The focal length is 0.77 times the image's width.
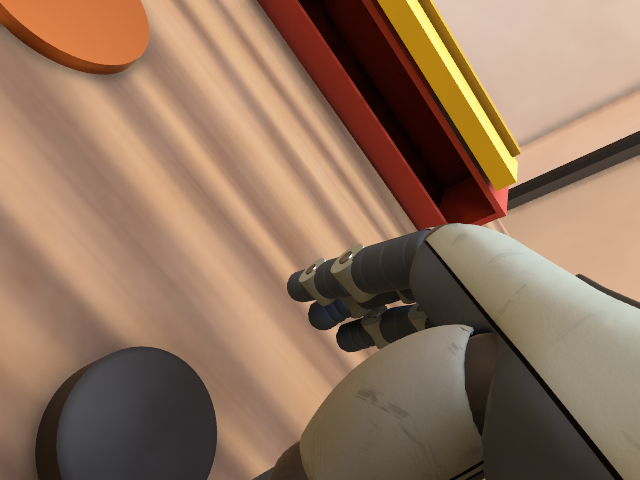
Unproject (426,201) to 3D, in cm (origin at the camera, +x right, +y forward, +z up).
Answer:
(10.1, 46.9, 3.6)

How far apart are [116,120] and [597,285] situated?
243 millimetres

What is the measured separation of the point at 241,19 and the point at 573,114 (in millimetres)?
1559

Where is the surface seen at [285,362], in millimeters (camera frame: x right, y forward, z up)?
(-20, 286, -71)

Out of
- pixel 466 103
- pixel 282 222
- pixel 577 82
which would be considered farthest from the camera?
pixel 577 82

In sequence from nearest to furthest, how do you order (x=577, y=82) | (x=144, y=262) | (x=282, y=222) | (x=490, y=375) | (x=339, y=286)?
(x=490, y=375) < (x=339, y=286) < (x=144, y=262) < (x=282, y=222) < (x=577, y=82)

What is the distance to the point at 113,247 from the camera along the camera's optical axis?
231mm

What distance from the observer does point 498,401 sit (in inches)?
2.71

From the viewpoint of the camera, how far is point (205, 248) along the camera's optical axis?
273 mm

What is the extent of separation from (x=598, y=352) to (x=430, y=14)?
39.4cm

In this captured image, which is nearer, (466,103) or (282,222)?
(282,222)

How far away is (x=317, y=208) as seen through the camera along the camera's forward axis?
14.62 inches

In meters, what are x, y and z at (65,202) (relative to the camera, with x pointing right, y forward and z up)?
(-0.113, 0.221, 0.017)

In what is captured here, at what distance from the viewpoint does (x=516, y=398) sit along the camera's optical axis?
6.6 cm

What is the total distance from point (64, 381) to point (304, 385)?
13.6 centimetres

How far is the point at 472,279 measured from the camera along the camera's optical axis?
9.3 centimetres

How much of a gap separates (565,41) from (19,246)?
5.637 feet

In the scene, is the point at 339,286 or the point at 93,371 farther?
the point at 93,371

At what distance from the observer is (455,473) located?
7.6 cm

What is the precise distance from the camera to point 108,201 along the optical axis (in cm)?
23.8

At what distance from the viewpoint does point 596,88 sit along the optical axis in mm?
1579

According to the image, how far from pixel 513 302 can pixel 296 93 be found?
36.1 centimetres

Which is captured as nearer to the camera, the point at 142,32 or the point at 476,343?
the point at 476,343
